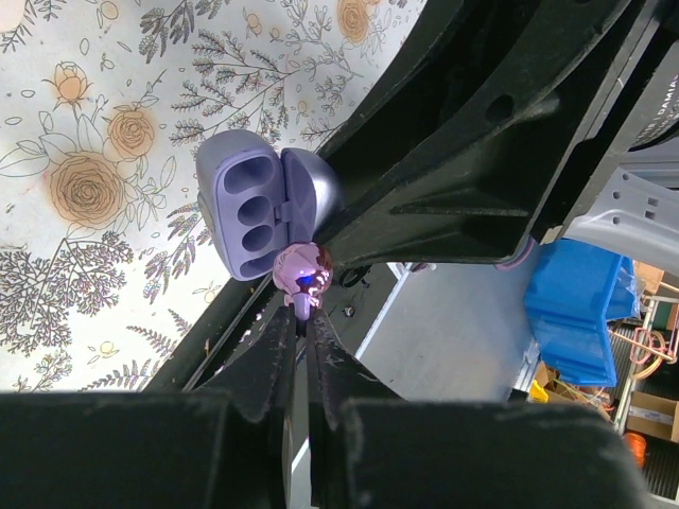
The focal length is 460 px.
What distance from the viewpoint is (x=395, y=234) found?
6.58 inches

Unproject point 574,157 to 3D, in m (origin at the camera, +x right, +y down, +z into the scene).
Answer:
(0.077, -0.032, 0.156)

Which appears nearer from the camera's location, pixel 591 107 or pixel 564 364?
pixel 591 107

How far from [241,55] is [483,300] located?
0.456 meters

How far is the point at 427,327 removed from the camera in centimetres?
52.1

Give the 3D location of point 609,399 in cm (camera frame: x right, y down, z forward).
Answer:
(204.8, 110.4, 358.6)

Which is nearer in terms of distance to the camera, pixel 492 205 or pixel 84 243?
pixel 492 205

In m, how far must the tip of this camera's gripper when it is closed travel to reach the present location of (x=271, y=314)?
0.203

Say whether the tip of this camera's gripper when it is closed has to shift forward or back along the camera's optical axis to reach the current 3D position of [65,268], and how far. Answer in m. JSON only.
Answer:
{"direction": "forward", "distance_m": 0.086}

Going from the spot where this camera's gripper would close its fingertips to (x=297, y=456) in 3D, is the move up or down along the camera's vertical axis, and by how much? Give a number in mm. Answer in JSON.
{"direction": "down", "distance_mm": 152}

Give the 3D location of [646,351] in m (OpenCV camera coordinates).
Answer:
(2.335, 0.742, 3.616)

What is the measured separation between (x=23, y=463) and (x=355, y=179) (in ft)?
0.529

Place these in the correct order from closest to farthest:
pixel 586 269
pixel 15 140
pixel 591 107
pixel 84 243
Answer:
pixel 591 107 < pixel 15 140 < pixel 84 243 < pixel 586 269

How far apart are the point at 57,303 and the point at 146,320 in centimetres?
5.3

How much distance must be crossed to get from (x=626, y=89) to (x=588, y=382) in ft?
2.660

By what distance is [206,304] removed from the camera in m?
0.303

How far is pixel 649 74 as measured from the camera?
131 mm

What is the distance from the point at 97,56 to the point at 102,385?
18.5 centimetres

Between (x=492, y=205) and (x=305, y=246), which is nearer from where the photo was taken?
(x=305, y=246)

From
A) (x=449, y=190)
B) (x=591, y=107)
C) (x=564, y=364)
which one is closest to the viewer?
(x=591, y=107)

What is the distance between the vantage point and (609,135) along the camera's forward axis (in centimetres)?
14.6

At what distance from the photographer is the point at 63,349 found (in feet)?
0.779

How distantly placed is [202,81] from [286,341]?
231 millimetres

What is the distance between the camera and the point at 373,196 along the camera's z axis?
0.151m

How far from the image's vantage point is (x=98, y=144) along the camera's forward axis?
241 millimetres

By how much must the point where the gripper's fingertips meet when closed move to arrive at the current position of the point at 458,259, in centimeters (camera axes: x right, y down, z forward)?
(5.8, -1.8, 2.7)

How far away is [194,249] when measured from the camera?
0.293 m
